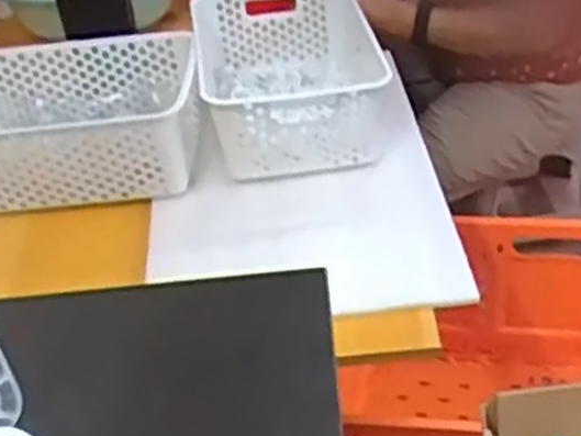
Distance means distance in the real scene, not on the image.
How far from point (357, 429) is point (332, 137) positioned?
0.342 m

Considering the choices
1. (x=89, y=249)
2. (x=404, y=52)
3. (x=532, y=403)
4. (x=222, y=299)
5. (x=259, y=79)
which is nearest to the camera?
(x=222, y=299)

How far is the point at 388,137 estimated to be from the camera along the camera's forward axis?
1004 mm

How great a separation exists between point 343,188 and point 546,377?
669 millimetres

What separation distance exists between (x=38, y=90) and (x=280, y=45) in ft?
1.069

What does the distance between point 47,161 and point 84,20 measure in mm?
285

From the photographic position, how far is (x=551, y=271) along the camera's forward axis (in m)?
1.324

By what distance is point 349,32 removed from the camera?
3.734ft

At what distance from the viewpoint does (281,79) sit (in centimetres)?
118.5

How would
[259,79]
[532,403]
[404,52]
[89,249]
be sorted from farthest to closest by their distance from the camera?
[404,52] → [259,79] → [89,249] → [532,403]

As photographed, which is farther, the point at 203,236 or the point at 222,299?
the point at 203,236

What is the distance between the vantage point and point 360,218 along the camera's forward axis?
91.9 cm

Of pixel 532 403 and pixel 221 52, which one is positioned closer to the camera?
pixel 532 403

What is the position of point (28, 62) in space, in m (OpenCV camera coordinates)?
(-0.325, -0.194, 1.124)

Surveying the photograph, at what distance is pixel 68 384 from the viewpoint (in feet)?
1.460

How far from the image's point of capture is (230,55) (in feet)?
3.979

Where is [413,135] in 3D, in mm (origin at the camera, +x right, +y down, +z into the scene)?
(149, -100, 1055)

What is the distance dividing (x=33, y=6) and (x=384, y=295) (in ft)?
2.663

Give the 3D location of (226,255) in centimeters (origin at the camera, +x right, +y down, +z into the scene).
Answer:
(-6.5, 3.9, 91.5)

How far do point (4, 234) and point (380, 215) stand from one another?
396 millimetres

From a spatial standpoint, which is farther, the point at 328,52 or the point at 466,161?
the point at 466,161

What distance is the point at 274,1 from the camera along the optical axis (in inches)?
47.05

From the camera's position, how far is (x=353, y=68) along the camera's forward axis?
3.653 ft
